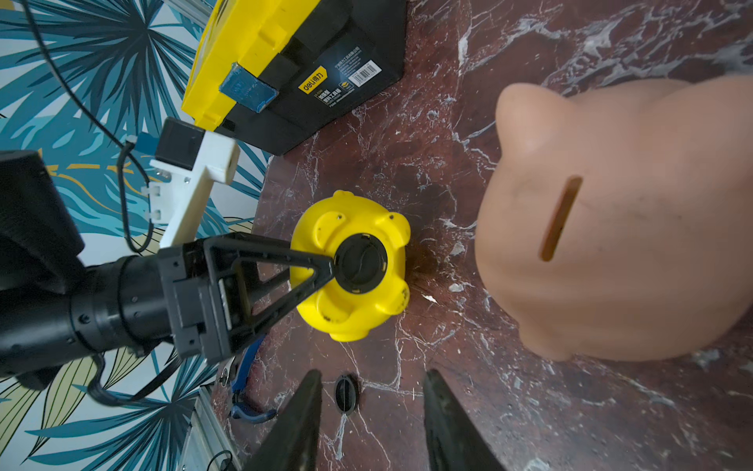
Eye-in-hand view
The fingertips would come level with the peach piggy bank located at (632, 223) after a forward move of 2 cm.
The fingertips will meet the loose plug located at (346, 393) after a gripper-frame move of 3 cm left, 19 cm down and 12 cm forward.
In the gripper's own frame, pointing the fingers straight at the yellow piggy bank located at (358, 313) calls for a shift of 1 cm left and 5 cm down.
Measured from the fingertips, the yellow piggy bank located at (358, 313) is 11 cm away.
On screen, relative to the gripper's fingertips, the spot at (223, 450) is lower.
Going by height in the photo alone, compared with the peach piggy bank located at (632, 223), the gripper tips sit lower.
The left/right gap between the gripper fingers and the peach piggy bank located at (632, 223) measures 9 cm right.
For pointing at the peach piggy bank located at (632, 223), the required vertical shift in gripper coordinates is up.
